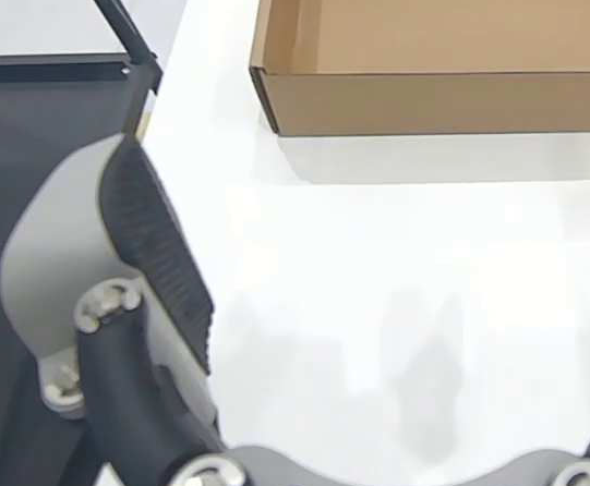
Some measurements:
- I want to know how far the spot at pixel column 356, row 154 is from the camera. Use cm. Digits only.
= 32
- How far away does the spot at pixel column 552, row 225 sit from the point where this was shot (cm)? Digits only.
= 29
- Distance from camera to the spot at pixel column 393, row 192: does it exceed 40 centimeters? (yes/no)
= No.
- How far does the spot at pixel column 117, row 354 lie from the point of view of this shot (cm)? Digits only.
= 9
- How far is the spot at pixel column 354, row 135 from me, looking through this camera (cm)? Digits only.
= 33
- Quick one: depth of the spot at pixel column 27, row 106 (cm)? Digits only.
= 64
